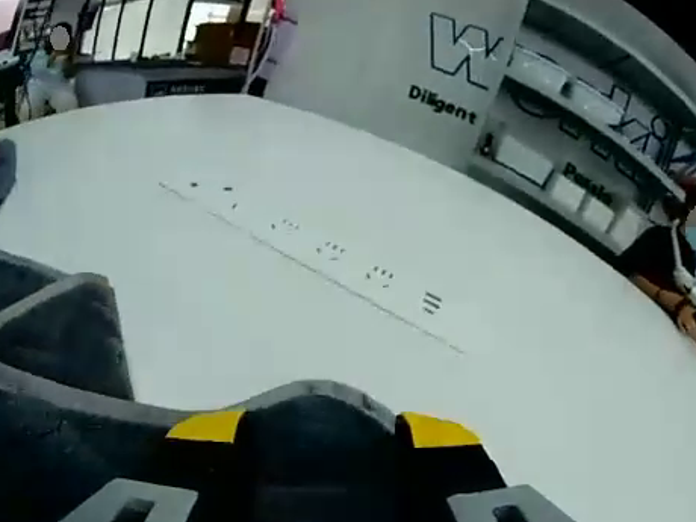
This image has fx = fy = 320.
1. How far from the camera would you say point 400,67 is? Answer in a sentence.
I'd estimate 201.7 cm.
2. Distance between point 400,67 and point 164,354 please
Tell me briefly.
Just about 243.8 cm.
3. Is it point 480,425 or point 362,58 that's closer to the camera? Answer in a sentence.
I'd say point 480,425.
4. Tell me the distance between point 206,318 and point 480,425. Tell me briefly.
Around 15.7 cm.
